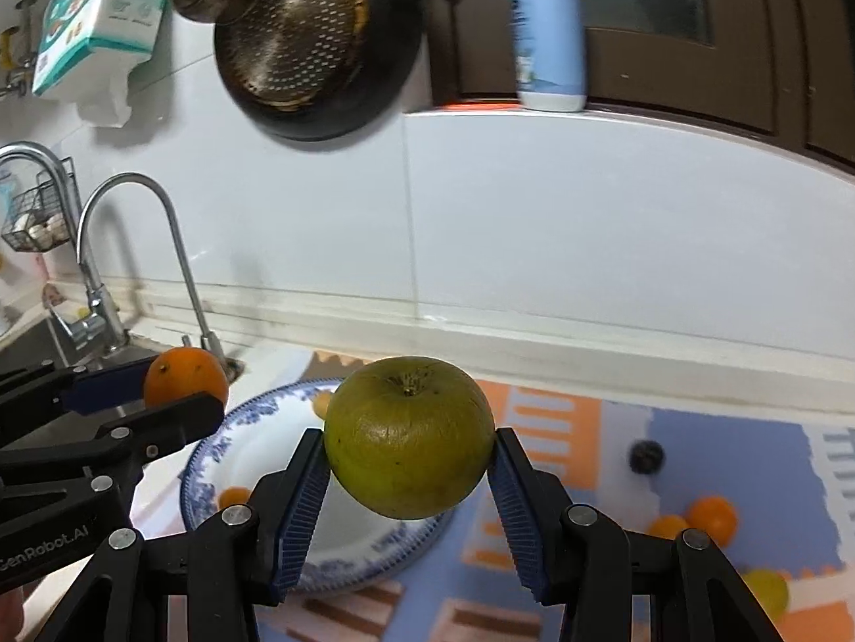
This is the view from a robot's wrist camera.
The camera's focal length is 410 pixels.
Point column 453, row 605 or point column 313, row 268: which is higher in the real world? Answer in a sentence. Of point column 453, row 605 and point column 313, row 268, point column 313, row 268 is higher.
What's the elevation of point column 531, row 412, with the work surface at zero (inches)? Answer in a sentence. Point column 531, row 412 is 0.0 inches above the work surface.
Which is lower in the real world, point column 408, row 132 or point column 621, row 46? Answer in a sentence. Of point column 408, row 132 and point column 621, row 46, point column 408, row 132 is lower.
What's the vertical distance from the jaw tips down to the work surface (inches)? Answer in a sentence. The tool tip's height over the work surface is 5.8 inches.
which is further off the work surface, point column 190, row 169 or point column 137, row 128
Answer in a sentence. The one that's higher is point column 137, row 128.
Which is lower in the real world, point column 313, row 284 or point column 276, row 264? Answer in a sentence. The one that's lower is point column 313, row 284.
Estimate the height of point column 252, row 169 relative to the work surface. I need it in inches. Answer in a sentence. Measured up from the work surface, point column 252, row 169 is at 8.0 inches.
